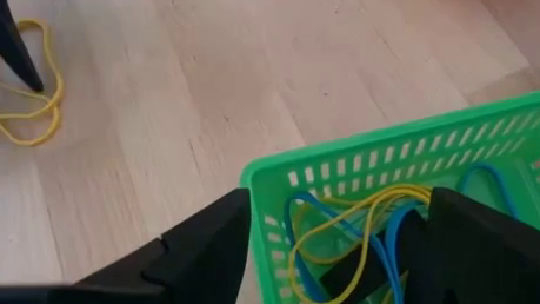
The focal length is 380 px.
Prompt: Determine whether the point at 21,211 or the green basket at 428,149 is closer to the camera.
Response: The green basket at 428,149.

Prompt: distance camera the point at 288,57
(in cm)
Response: 23.2 cm.

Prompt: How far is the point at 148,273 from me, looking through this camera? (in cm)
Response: 6.3 cm.

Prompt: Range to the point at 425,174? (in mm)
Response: 189 mm.

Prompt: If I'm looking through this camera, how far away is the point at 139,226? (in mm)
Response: 210 mm.

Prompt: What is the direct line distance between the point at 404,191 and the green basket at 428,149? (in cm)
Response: 2.9 cm.

